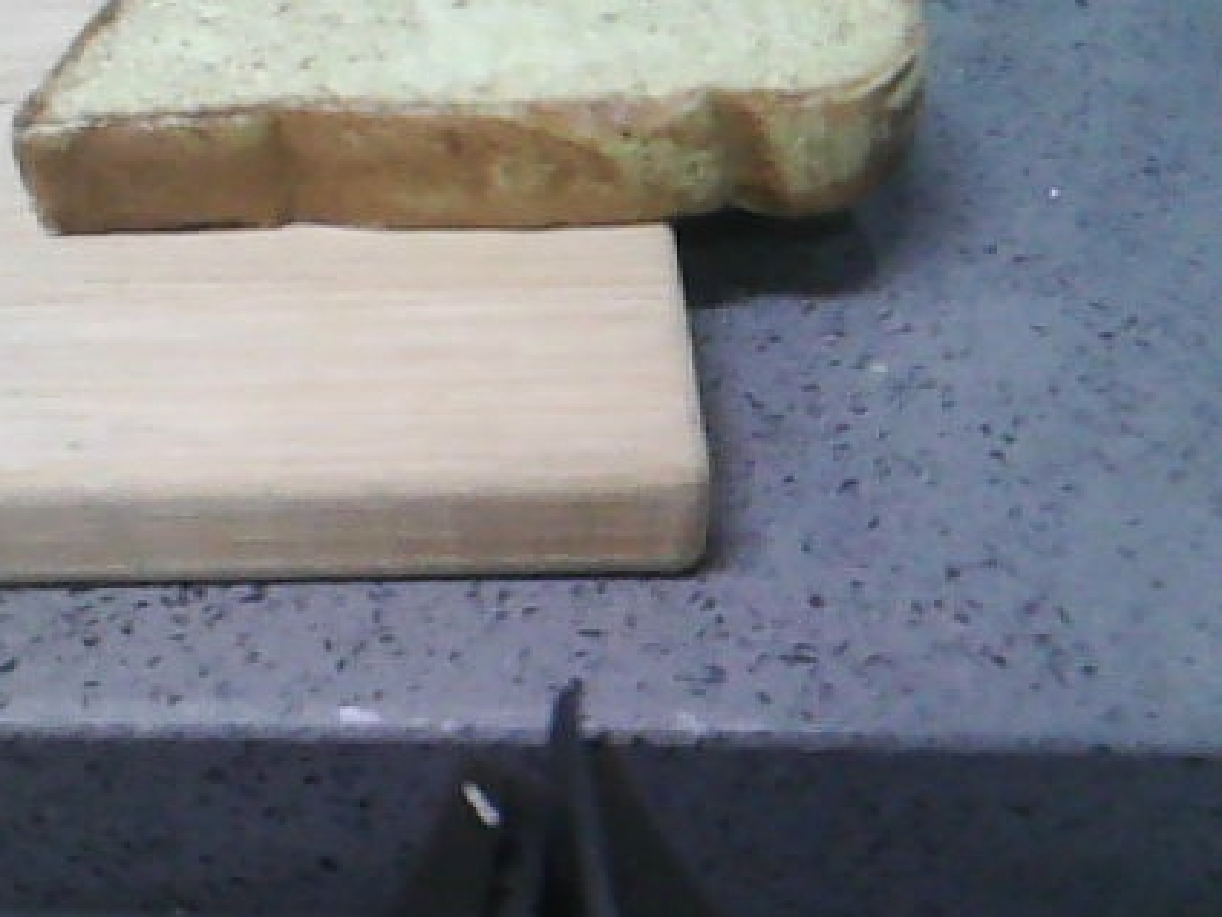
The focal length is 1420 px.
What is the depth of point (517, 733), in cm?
16.6
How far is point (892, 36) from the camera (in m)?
0.233
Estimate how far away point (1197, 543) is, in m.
0.189
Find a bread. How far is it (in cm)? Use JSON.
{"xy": [517, 53], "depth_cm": 22.8}
